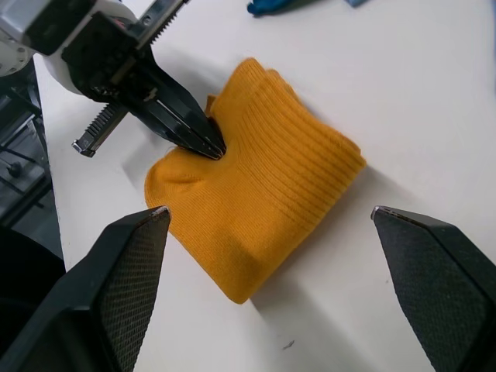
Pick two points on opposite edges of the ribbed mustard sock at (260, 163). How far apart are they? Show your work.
Physical size ≈ 8.3 cm
Edges: (185, 246), (308, 112)
Apparent size = √((308 - 185)² + (246 - 112)²) = 182 px
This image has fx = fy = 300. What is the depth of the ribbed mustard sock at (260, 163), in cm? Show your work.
Distance from the camera = focal length · physical size / apparent size = 300 · 8.3 / 182 = 13.7 cm
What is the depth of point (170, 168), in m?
0.172
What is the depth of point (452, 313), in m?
0.065
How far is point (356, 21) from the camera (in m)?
0.191
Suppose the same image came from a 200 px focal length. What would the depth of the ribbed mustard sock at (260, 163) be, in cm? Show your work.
Distance from the camera = focal length · physical size / apparent size = 200 · 8.3 / 182 = 9.1 cm
